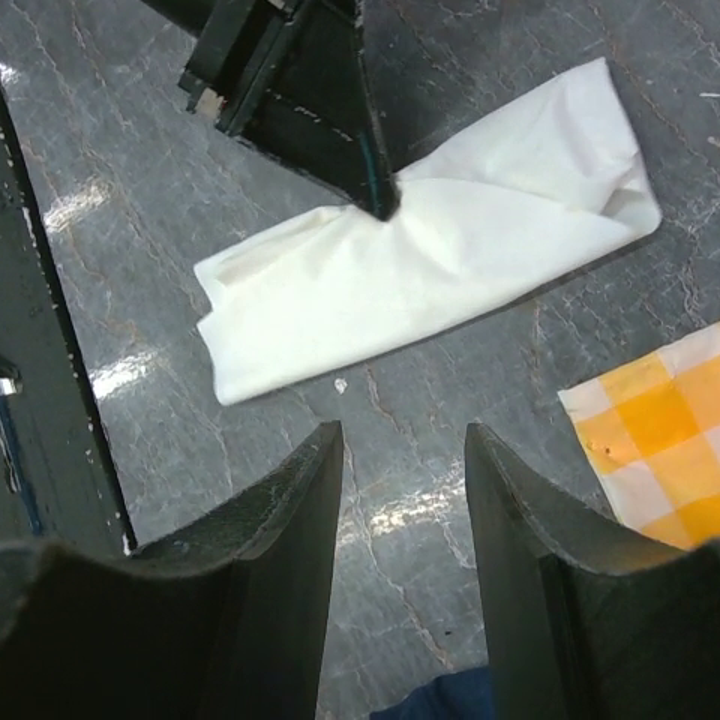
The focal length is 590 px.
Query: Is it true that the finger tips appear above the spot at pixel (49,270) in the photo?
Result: no
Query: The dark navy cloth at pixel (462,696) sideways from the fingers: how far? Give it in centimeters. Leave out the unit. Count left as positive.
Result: -2.6
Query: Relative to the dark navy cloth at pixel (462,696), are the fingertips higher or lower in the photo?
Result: higher
